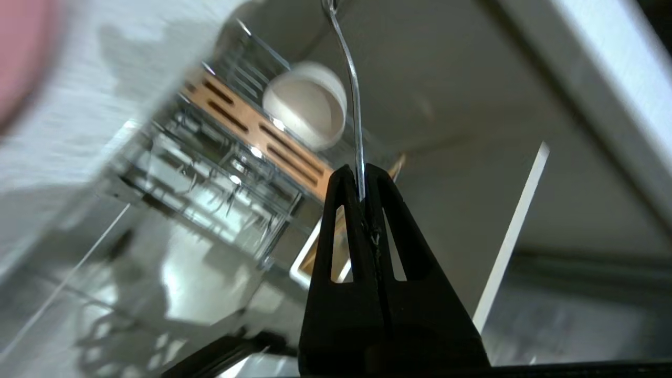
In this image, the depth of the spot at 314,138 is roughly 52.7 centimetres.
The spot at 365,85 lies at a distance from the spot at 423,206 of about 23.2 centimetres.
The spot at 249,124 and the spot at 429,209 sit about 29.5 centimetres from each other.
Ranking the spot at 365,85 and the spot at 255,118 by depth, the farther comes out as the spot at 365,85.
